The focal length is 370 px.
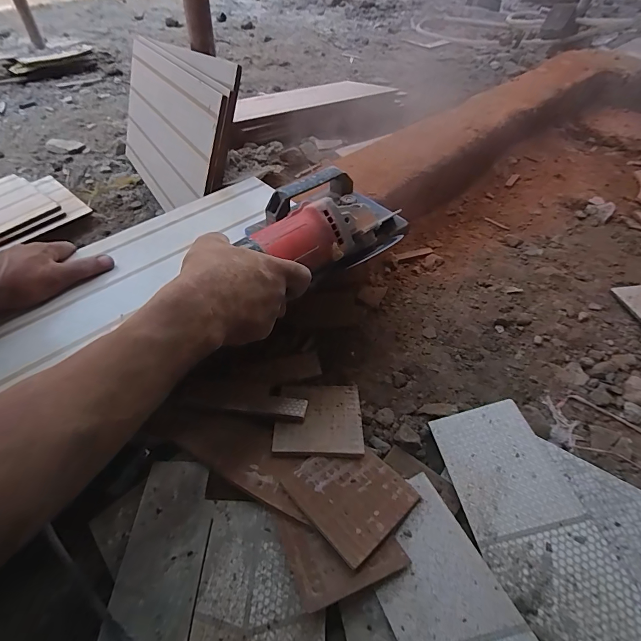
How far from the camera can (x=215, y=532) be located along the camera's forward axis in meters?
0.35

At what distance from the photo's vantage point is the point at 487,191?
2.490ft

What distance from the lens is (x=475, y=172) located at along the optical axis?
740 mm

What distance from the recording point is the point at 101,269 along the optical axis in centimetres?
43.8

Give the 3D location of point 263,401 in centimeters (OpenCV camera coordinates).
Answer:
(-6.7, 9.6, 43.0)

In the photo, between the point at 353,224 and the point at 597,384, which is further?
the point at 597,384

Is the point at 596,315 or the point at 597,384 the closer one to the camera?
the point at 597,384

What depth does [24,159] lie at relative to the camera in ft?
3.00

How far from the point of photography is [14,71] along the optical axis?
1.31 metres

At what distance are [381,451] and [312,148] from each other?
72.1 centimetres

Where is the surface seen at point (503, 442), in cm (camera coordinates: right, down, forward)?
(19.3, 12.9, 38.5)

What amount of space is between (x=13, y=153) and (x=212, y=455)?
1.04 meters

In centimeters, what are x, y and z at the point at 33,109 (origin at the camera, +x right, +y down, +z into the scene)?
(-87.1, -64.0, 110.9)

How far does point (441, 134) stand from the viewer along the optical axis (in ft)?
2.35

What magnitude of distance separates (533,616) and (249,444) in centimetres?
29.0

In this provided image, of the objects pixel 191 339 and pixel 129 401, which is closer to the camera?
pixel 129 401

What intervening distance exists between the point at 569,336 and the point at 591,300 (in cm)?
8.6

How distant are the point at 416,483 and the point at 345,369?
6.42 inches

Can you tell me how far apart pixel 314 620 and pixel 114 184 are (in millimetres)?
894

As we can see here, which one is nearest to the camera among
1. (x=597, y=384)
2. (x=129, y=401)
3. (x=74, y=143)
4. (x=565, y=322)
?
(x=129, y=401)

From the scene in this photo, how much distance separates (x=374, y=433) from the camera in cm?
42.6

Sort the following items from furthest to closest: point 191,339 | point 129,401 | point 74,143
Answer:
point 74,143
point 191,339
point 129,401

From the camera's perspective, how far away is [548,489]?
13.79 inches
